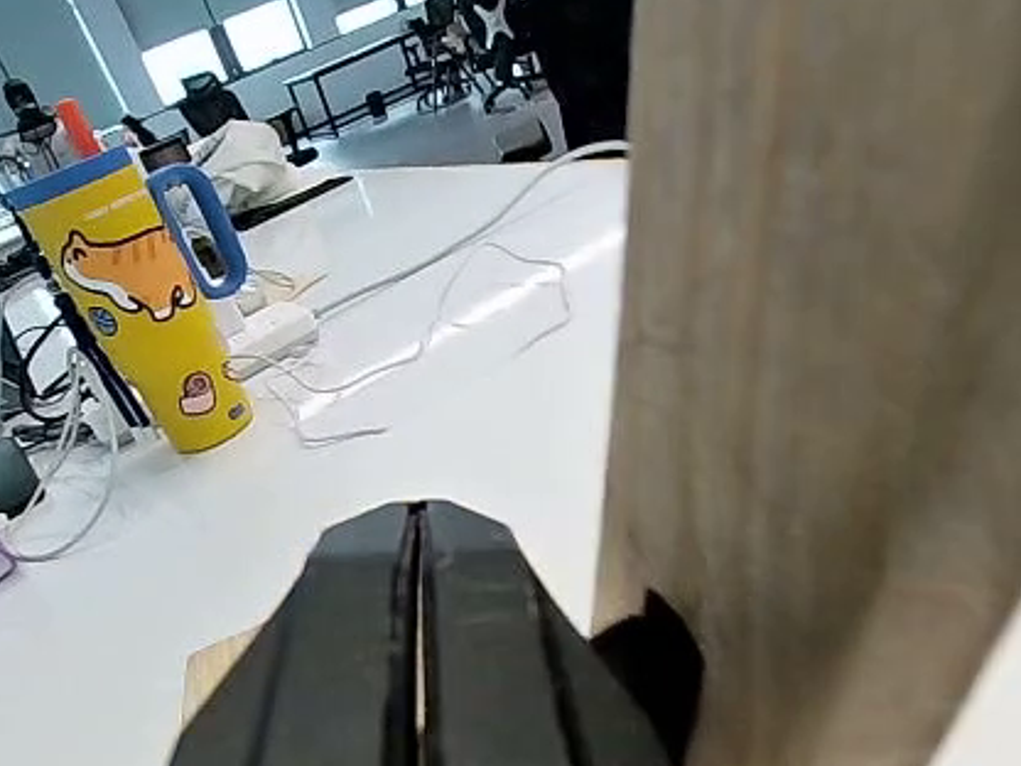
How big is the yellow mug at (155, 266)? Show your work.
Actual size ≈ 20.5 cm
Opposite edges: (88, 161), (252, 415)
Apparent size = √((252 - 88)² + (415 - 161)²) = 302 px
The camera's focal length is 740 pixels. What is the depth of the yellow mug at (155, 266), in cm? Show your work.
Distance = focal length · actual size / apparent size = 740 · 20.5 / 302 = 50.2 cm
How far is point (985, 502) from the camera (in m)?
0.061
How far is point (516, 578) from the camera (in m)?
0.079
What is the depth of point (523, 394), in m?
0.460
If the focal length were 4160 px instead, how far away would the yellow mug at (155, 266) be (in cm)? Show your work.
Distance = focal length · actual size / apparent size = 4160 · 20.5 / 302 = 282.4 cm
